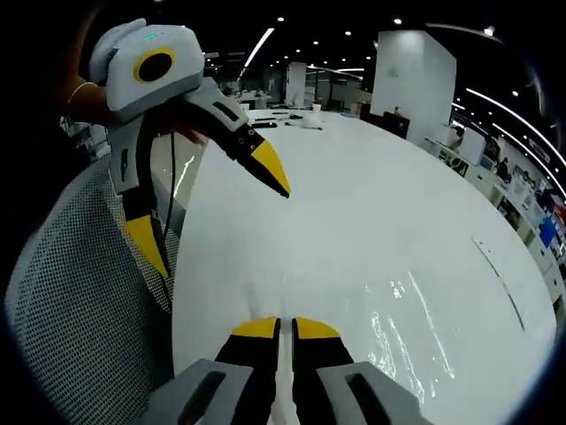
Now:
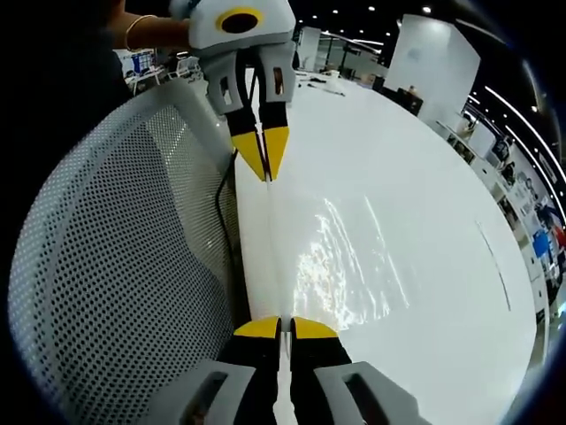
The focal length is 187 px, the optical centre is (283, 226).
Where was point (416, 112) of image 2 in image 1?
[404, 134]
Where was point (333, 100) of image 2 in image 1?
[311, 135]
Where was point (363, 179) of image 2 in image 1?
[325, 226]
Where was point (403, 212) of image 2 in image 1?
[375, 260]
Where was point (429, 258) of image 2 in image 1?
[410, 312]
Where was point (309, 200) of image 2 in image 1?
[250, 263]
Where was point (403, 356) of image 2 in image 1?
out of view
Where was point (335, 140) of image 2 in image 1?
[299, 183]
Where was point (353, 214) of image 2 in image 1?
[302, 275]
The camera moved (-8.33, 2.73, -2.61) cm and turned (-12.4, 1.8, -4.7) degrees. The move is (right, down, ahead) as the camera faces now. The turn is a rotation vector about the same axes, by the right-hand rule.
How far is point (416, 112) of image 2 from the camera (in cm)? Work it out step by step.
Same point in image 1: (404, 134)
Lens distortion: too large to triangulate
Depth by eye ≈ 173.2 cm
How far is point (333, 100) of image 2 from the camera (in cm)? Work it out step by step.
Same point in image 1: (311, 135)
Lens distortion: too large to triangulate
Depth by eye ≈ 60.2 cm
